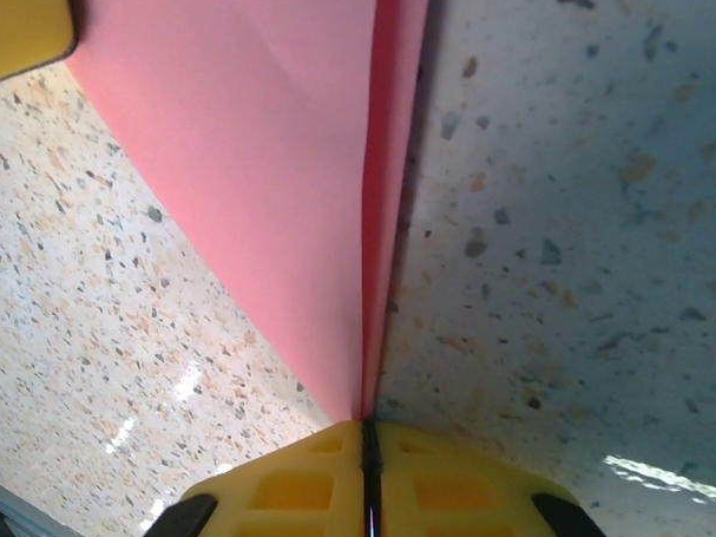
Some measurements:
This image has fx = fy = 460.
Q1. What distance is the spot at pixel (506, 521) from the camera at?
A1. Roughly 0.057 m.

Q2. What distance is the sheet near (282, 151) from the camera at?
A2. Roughly 0.070 m.

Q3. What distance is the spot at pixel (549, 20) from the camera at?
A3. Roughly 0.048 m.

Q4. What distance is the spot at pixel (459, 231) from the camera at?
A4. Roughly 0.064 m.

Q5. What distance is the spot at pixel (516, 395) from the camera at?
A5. Roughly 0.072 m.

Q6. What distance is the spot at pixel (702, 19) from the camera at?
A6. Roughly 0.043 m.

